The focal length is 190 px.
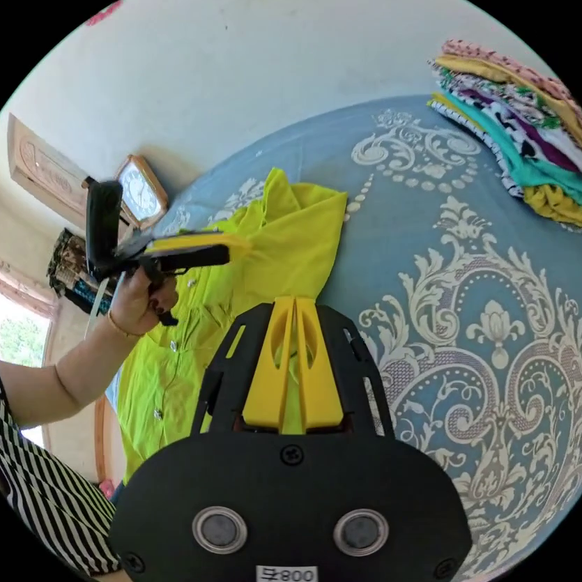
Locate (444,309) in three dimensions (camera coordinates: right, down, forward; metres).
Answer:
(0.132, 0.014, 0.137)

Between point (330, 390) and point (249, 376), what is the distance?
31mm

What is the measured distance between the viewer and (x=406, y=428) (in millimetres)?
115

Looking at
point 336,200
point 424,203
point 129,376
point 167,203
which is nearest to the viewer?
point 424,203

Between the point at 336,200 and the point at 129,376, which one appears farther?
the point at 129,376

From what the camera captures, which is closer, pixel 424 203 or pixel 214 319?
pixel 424 203

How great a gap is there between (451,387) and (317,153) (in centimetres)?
41.5

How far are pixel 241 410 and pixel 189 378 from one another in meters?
0.24

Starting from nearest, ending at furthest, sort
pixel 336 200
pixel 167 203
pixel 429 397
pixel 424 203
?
pixel 429 397
pixel 424 203
pixel 336 200
pixel 167 203

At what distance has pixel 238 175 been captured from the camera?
1.531 feet

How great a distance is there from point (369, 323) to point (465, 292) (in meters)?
0.09

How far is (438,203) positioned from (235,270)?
0.28 meters

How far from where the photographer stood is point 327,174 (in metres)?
0.29

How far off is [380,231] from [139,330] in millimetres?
315

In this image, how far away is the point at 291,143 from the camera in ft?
1.33

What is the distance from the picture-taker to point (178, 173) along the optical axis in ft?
2.22

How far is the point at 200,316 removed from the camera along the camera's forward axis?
28.4cm

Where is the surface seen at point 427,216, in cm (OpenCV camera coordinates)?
(15.0, -8.5, 17.8)

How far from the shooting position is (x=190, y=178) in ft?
2.31

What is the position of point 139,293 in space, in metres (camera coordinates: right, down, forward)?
(-0.167, 0.000, 0.176)

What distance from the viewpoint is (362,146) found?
0.28 meters

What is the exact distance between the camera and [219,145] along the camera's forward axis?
568 mm
